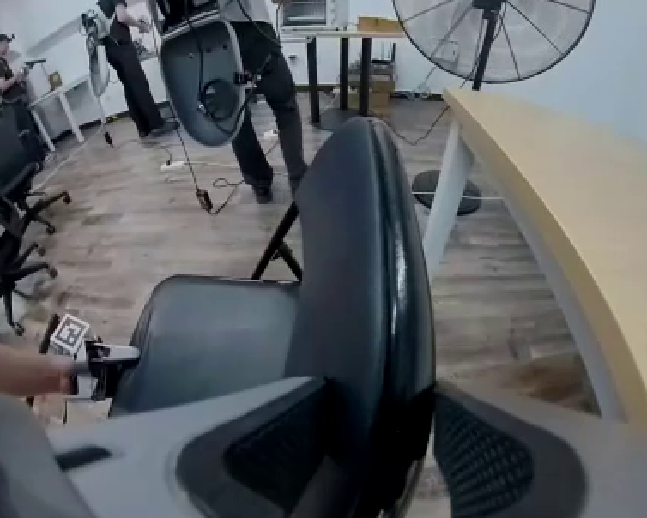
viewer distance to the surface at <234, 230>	1.34 meters.
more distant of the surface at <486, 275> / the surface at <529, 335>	The surface at <486, 275>.
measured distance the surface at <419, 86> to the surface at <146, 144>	2.91 meters.
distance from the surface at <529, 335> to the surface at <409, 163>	1.29 meters.
